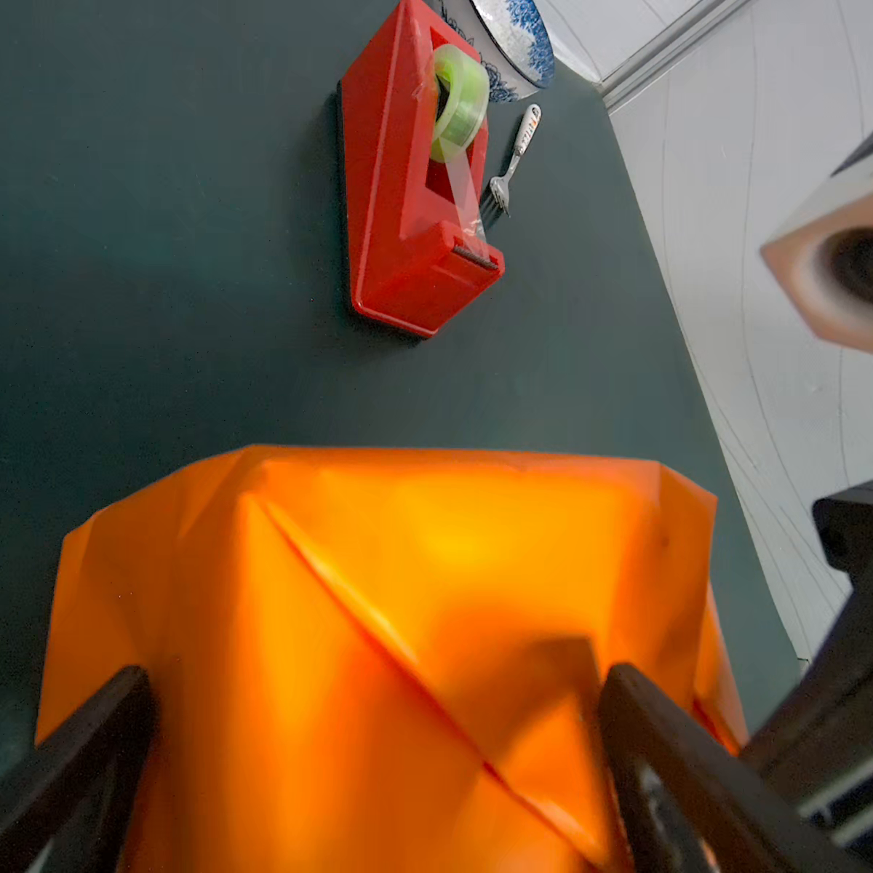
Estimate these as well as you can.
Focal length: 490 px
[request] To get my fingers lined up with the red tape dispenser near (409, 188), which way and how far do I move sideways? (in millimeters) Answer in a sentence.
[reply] In the left-right direction, the red tape dispenser near (409, 188) is displaced from the claw by 20 mm to the right.
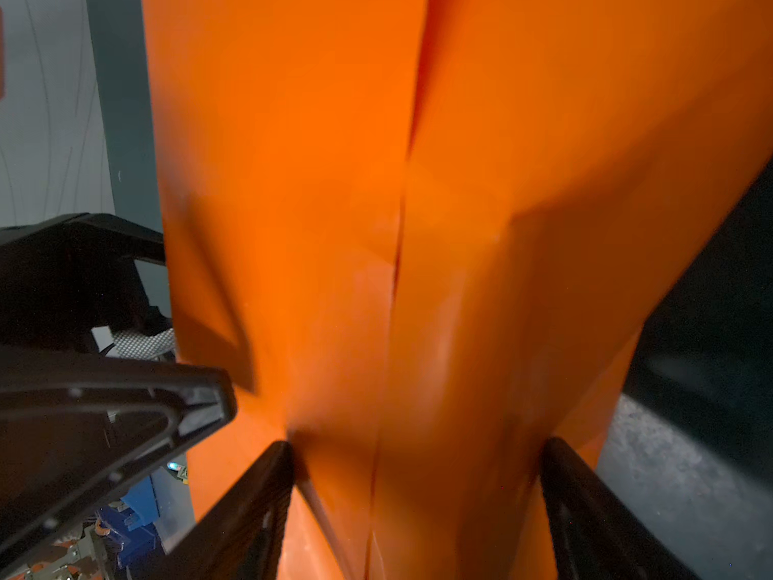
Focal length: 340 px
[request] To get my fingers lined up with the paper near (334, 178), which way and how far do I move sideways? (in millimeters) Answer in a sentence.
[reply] In the left-right direction, the paper near (334, 178) is displaced from the claw by 13 mm to the left.
